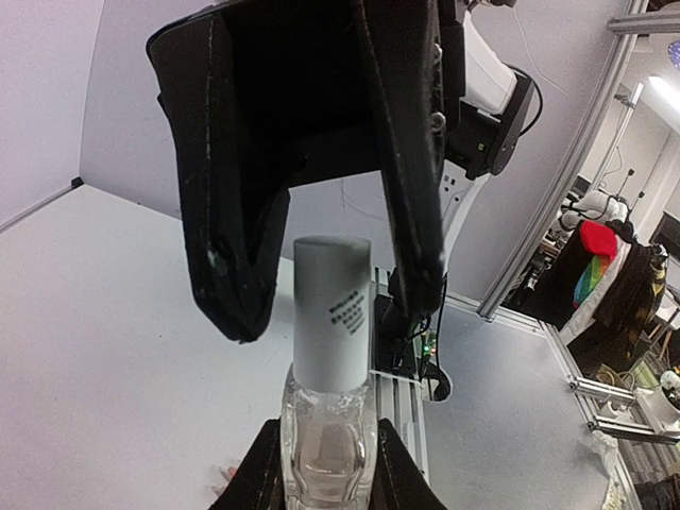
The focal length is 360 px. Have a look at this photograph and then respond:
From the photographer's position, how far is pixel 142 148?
71.4cm

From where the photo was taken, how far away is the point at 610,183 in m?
3.357

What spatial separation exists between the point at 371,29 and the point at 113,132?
84.6 centimetres

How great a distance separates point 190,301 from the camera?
553 millimetres

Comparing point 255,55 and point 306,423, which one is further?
point 255,55

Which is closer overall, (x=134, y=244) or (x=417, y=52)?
(x=417, y=52)

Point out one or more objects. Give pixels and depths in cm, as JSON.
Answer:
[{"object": "bottle", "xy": [329, 457], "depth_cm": 6.7}]

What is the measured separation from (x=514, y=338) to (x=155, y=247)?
813 mm

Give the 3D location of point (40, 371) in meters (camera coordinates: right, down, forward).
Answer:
(-0.364, 0.154, 0.335)

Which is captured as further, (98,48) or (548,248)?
(548,248)

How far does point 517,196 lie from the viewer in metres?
0.691

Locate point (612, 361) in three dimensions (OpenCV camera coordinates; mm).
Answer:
(1315, 530, 1280)

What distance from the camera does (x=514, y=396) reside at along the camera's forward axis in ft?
1.931

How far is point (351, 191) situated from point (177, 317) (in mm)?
408

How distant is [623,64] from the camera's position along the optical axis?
1.622ft

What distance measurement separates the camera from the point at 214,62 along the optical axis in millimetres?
74

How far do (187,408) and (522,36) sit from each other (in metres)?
0.821

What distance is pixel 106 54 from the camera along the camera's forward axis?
62.4cm
